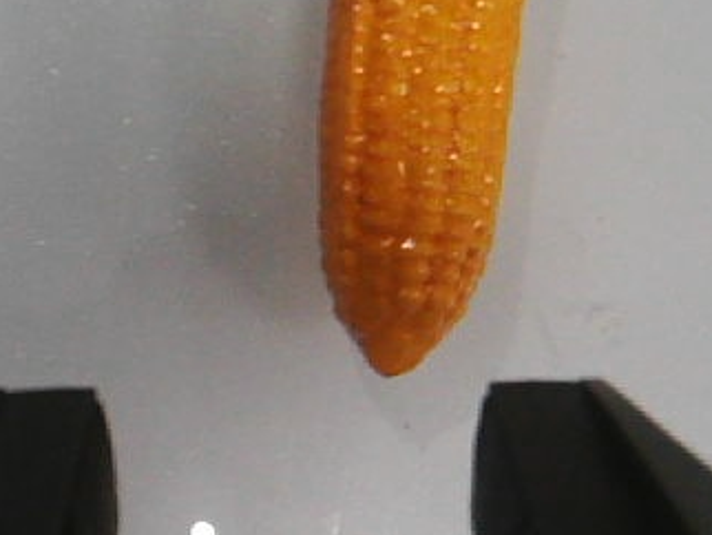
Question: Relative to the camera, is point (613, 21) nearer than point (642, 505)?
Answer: No

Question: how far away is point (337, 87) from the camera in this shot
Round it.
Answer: 0.23 metres

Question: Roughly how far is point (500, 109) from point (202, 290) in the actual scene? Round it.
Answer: 0.08 metres

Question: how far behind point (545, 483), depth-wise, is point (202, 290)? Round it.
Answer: 0.16 metres

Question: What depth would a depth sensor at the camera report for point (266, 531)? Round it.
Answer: 0.25 metres

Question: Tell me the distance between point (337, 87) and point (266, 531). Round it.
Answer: 0.10 metres

